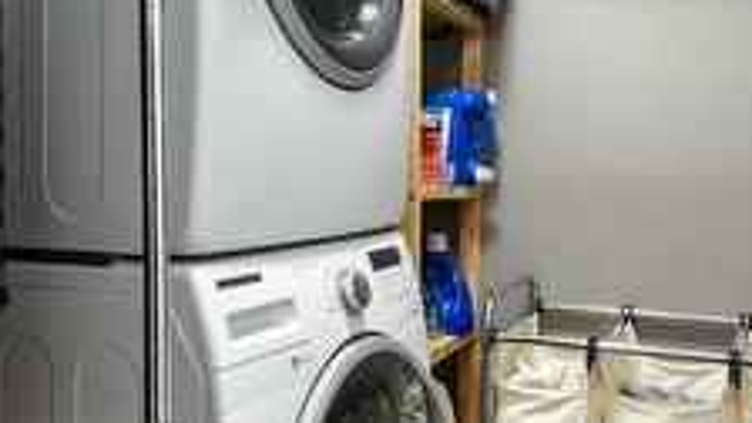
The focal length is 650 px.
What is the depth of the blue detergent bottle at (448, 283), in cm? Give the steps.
Edges: (435, 231), (457, 335)
Real span ≈ 30.9 cm
Span in pixels = √((457 - 435)² + (335 - 231)²) = 106 px
Depth = focal length × real span / span in pixels = 650 × 30.9 / 106 = 189.5 cm
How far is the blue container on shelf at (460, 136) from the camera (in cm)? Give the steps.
Edges: (460, 86), (460, 185)
Real span ≈ 28.6 cm
Span in pixels = 185 - 86 = 99 px
Depth = focal length × real span / span in pixels = 650 × 28.6 / 99 = 187.8 cm
